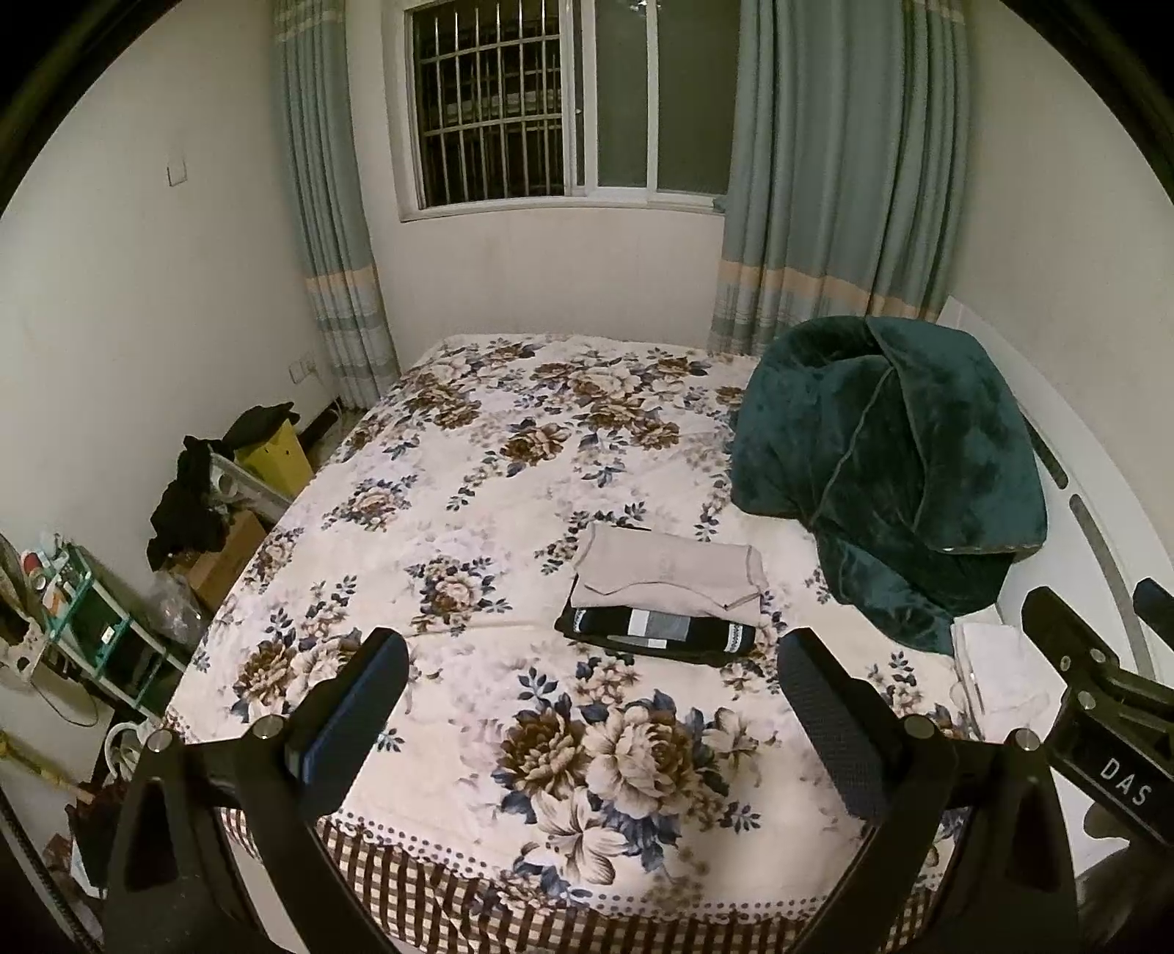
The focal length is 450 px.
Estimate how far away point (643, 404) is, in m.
1.224
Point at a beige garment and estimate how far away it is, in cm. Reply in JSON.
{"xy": [625, 568], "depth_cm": 72.8}
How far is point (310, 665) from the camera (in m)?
0.670
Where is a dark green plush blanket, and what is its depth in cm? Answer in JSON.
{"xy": [878, 432], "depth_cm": 82.5}
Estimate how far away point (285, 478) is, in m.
1.500
